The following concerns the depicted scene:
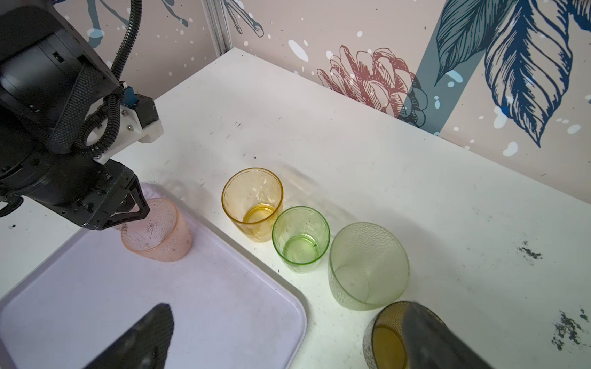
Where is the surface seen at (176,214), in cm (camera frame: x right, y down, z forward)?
(-15.9, 3.8, 31.0)

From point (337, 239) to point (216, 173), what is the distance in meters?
0.28

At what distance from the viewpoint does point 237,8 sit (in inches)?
24.01

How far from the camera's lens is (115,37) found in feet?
1.65

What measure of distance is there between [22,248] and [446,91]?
0.78 meters

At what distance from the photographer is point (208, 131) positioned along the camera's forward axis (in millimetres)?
505

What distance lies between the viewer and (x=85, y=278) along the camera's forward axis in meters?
0.35

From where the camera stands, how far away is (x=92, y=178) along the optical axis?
0.22m

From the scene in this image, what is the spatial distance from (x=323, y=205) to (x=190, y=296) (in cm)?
24.0

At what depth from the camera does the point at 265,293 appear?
332 mm

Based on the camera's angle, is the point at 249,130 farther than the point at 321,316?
Yes

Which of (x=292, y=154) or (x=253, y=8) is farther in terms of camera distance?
(x=253, y=8)

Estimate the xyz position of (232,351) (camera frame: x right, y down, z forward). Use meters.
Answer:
(-0.080, 0.198, 0.298)

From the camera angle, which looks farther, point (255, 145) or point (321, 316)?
point (255, 145)

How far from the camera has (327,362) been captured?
0.960 ft

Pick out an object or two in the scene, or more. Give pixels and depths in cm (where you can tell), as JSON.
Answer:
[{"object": "amber tumbler", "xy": [253, 205], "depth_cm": 40.0}, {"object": "bright green tumbler", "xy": [300, 238], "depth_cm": 37.3}, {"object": "pale frosted tumbler", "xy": [367, 265]}, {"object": "brown tumbler", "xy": [387, 347], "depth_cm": 29.6}]

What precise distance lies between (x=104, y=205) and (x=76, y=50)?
12.7 centimetres

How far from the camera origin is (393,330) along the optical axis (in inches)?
11.91
